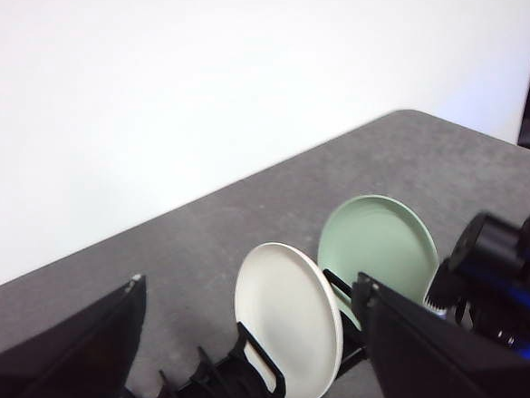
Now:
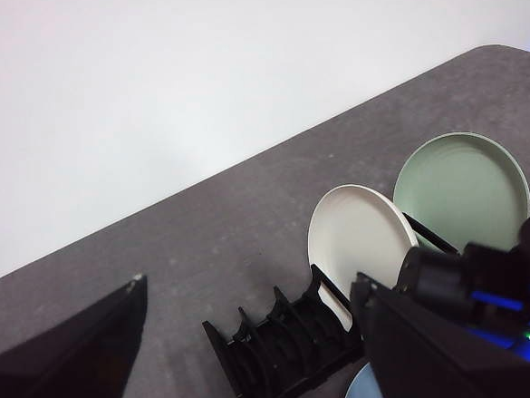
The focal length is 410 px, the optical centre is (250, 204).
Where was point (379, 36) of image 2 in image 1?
[307, 97]
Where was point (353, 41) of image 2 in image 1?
[284, 99]
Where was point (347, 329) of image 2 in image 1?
[271, 390]
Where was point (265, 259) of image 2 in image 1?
[192, 314]
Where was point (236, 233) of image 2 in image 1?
[163, 285]
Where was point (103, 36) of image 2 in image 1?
[29, 80]
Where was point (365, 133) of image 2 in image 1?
[294, 186]
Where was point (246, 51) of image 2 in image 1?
[181, 103]
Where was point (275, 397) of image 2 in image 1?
out of view
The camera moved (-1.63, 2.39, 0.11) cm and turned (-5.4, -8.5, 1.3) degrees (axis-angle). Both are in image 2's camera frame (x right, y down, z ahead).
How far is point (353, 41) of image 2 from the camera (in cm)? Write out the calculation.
Match in image 1: (284, 99)
Lens distortion: small
Corrected for the turn = (284, 99) rotated by (5.4, 8.5, -1.3) degrees = (345, 52)
Parallax in y = 52 - 41 = 11 px
Pixels from centre = 52 - 204 = -152 px
Depth = (focal length * move down - pixels from centre * move ahead) / parallax = (410 * 2.39 - (-152) * 0.11) / 11 = (979.9 - (-16.72)) / 11 = 996.62 / 11 = 90.6 cm
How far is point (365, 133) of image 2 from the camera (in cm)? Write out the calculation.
Match in image 1: (294, 186)
Lens distortion: small
Corrected for the turn = (294, 186) rotated by (5.4, 8.5, -1.3) degrees = (357, 144)
Parallax in y = 144 - 133 = 11 px
Pixels from centre = 144 - 204 = -60 px
Depth = (focal length * move down - pixels from centre * move ahead) / parallax = (410 * 2.39 - (-60) * 0.11) / 11 = (979.9 - (-6.6)) / 11 = 986.5 / 11 = 89.7 cm
